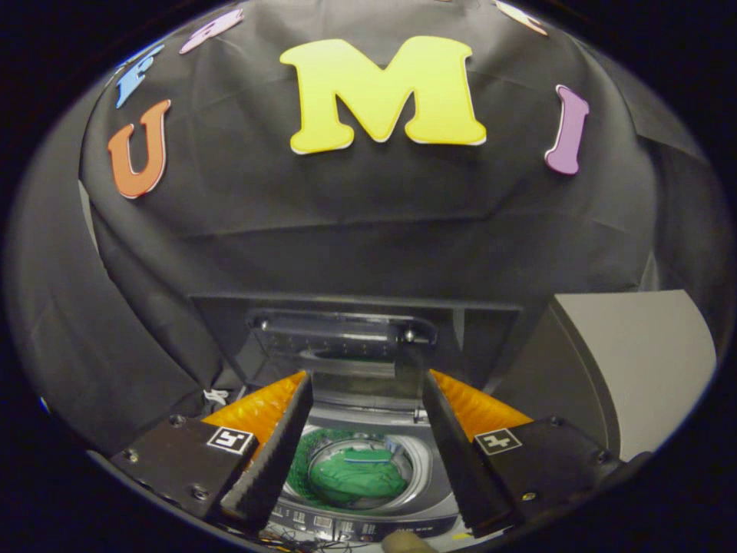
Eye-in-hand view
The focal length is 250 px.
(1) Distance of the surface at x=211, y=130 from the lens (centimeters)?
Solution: 34 cm
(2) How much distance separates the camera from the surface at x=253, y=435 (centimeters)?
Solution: 7 cm
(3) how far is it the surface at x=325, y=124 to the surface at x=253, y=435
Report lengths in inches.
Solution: 19 in
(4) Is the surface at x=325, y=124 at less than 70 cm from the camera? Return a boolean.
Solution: true
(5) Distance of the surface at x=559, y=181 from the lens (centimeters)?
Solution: 39 cm
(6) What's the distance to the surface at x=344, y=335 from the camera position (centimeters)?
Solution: 22 cm
